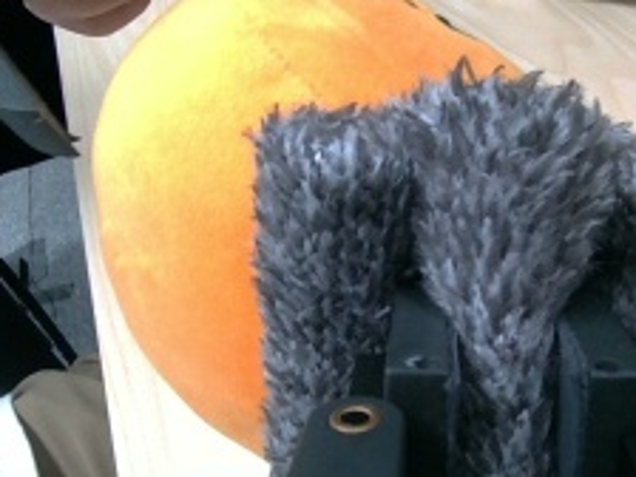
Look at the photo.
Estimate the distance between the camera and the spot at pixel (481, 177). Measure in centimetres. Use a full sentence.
The spot at pixel (481, 177) lies at roughly 7.5 centimetres from the camera.
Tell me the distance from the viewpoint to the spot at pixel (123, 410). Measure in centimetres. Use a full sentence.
The spot at pixel (123, 410) sits 24.4 centimetres from the camera.
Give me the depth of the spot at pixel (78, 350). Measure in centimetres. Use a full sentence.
The spot at pixel (78, 350) has a depth from the camera of 129.1 centimetres.
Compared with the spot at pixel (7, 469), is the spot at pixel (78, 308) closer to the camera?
no
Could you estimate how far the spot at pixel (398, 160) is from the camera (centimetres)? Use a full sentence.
The camera sees the spot at pixel (398, 160) at a depth of 8.0 centimetres.
